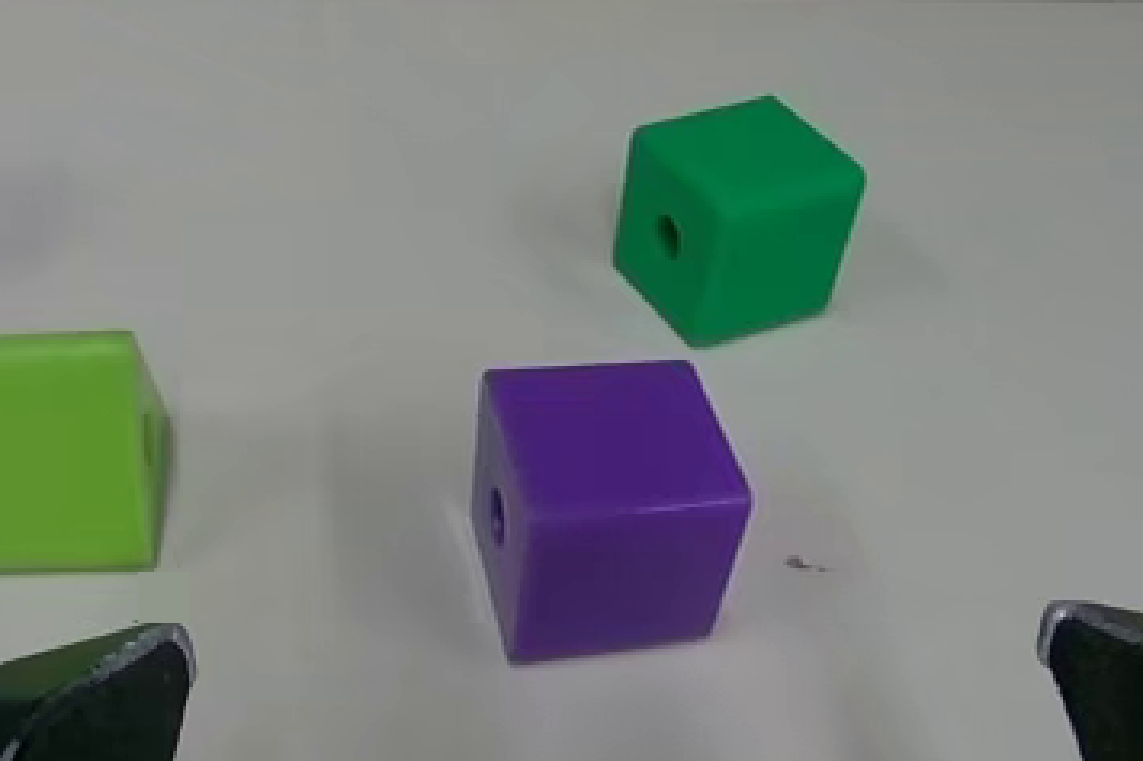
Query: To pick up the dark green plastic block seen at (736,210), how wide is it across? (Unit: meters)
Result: 0.045 meters
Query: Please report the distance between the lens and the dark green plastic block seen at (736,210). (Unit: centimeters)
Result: 20.4 centimeters
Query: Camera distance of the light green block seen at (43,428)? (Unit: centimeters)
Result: 16.6 centimeters
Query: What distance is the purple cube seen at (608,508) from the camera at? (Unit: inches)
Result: 6.0 inches
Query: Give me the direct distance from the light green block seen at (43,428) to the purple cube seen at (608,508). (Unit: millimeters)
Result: 76 millimeters
